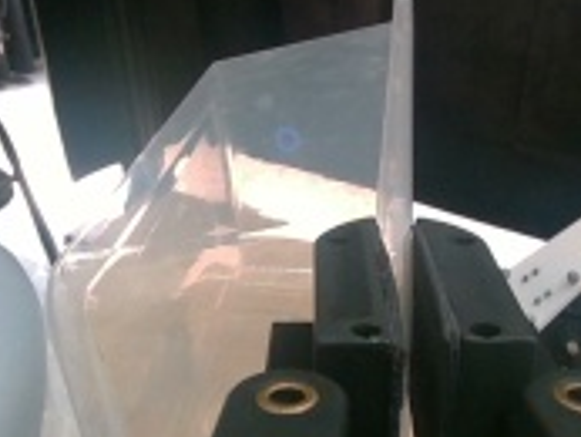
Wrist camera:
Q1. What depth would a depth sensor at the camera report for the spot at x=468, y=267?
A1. 0.3 ft.

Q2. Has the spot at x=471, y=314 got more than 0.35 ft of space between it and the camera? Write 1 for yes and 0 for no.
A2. 0

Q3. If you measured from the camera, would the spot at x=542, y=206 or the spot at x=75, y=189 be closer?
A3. The spot at x=542, y=206.

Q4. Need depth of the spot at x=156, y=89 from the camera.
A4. 5.4 ft.

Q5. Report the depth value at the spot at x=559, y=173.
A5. 4.4 ft.

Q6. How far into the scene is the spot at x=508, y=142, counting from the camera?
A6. 4.5 ft.

